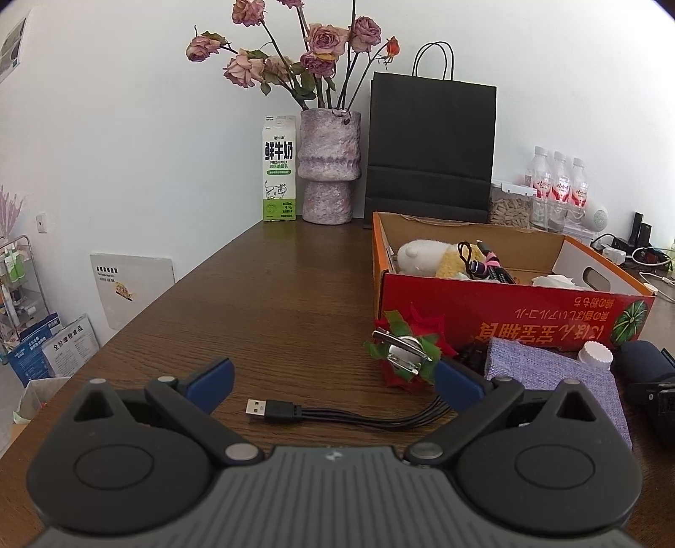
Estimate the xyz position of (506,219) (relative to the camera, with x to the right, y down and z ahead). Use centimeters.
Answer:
(36.4, -13.2, 59.3)

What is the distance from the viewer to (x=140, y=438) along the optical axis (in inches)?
2.17

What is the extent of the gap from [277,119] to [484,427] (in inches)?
27.29

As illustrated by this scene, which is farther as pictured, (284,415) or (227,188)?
(227,188)

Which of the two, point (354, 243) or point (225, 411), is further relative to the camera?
point (354, 243)

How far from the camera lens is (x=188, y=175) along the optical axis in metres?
0.77

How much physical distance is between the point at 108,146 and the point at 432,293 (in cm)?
106.3

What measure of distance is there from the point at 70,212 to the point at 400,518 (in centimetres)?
136.5

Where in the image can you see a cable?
(338, 415)

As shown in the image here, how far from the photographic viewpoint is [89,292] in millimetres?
1009

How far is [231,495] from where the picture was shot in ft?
0.14

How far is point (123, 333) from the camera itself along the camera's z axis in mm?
268

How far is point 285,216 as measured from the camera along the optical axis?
2.229 feet

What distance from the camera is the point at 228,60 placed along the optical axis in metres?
0.63

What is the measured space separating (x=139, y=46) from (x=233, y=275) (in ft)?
2.86

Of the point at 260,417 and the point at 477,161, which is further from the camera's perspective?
the point at 477,161

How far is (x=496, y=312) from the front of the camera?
0.24 m

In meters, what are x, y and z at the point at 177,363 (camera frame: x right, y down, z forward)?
(-0.134, 0.069, 0.238)
